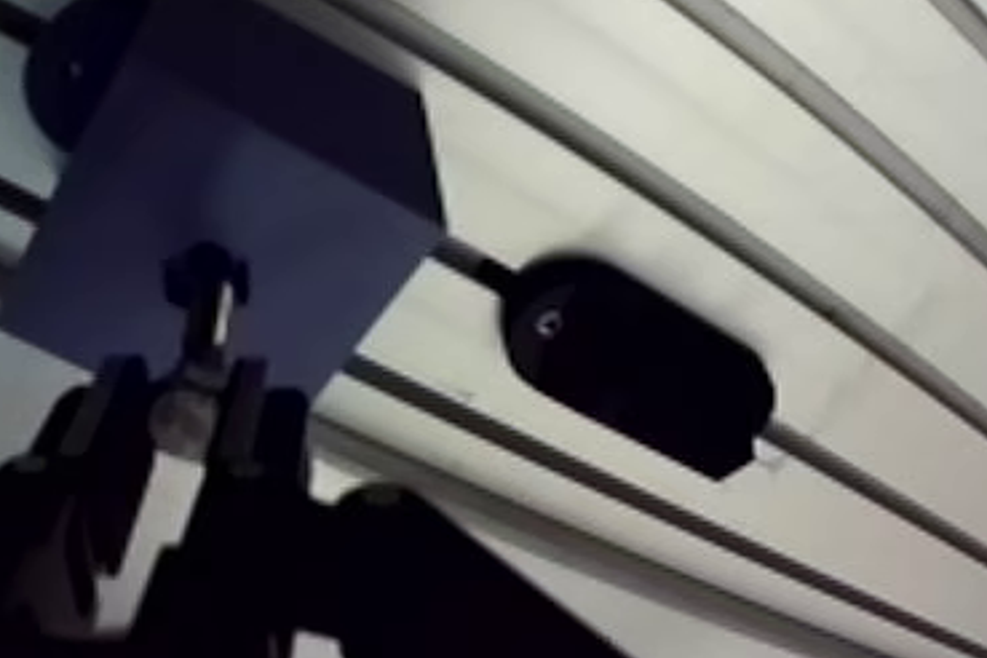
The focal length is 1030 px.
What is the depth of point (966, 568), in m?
0.401
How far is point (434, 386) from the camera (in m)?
0.325
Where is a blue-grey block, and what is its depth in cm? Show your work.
Location: (255, 145)
Edge pixels: (79, 139), (389, 301)
Size in the image = sqrt((389 - 79)^2 + (301 - 139)^2) = 350 px
Actual size ≈ 7.4 cm
Distance = focal length * actual size / size in the image = 1030 * 7.4 / 350 = 21.8 cm
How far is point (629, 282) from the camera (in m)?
0.300
